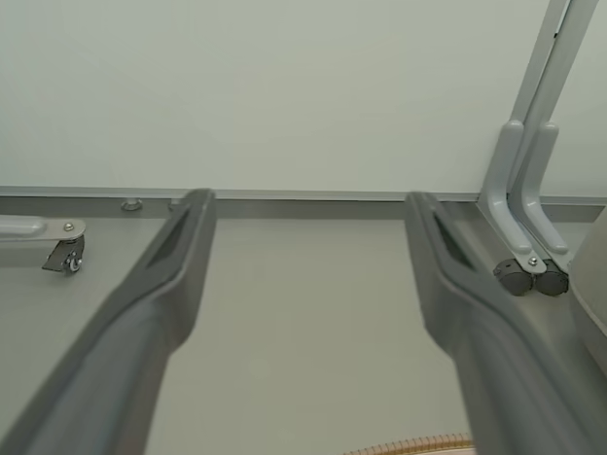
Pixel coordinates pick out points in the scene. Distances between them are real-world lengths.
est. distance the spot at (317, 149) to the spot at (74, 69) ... 403 mm
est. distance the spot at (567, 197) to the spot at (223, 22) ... 747 mm
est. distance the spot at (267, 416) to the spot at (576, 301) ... 448 mm
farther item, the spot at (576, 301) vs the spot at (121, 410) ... The spot at (576, 301)
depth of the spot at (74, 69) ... 682 mm
